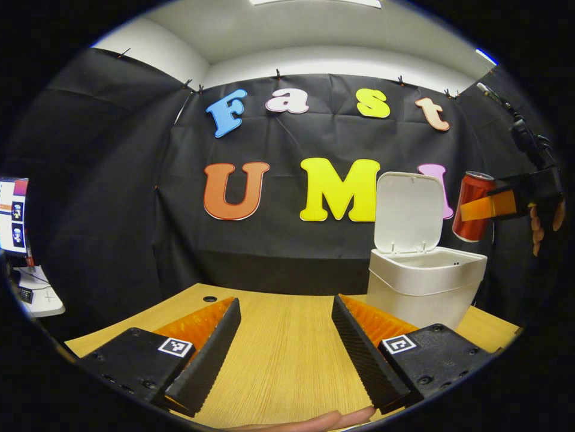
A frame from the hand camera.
Could you estimate how far pixel (215, 110) is from the camera? Measure in centimeters. -> 83.5
From pixel (128, 196), how far is pixel (403, 115)? Measure in centimeters. -> 137.0
distance from camera to pixel (372, 178)? Measure in centimeters. -> 73.5
Who's farther from the camera here, pixel (128, 196) or pixel (403, 115)? -> pixel (403, 115)
Depth of pixel (347, 145) from the viewer? Measure in centimeters. -> 76.6
